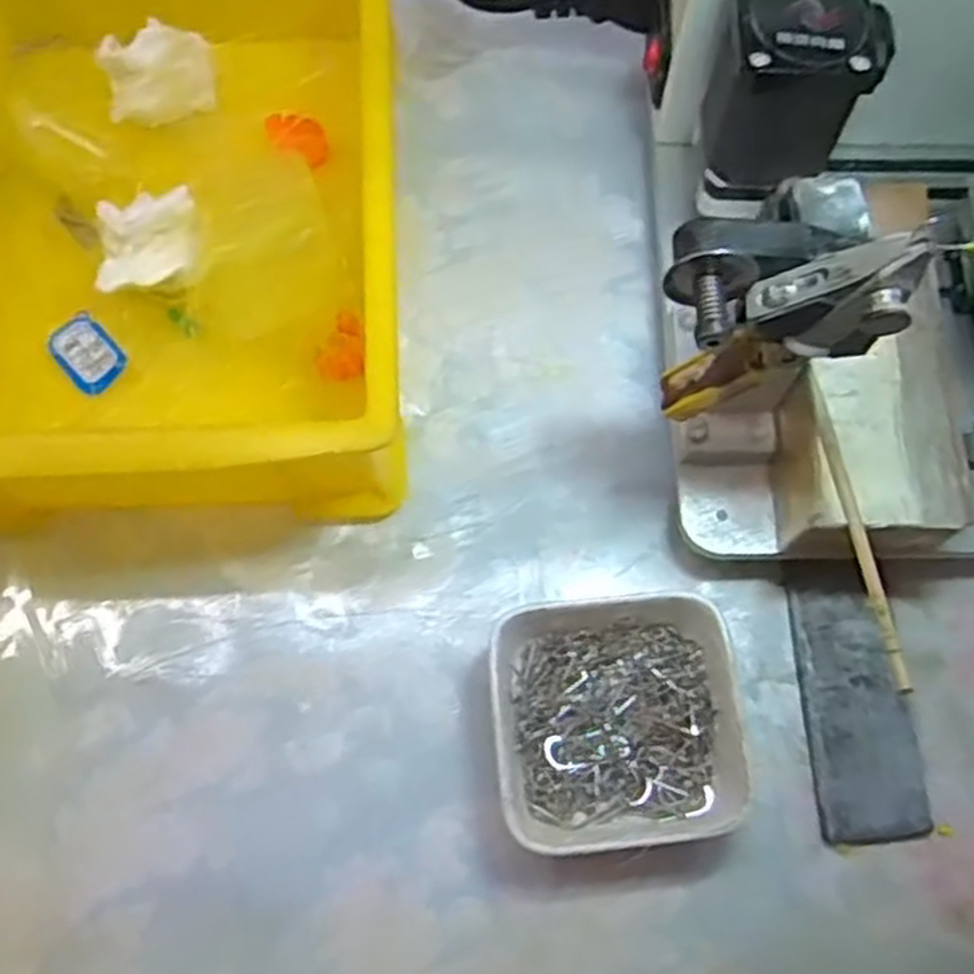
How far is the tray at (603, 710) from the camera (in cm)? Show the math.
Edges: (492, 725), (742, 725)
Physical size ≈ 8.4 cm
Size in pixels = 742 - 492 = 250 px
Focal length ≈ 970 px
Depth = focal length · physical size / size in pixels = 970 · 8.4 / 250 = 32.6 cm
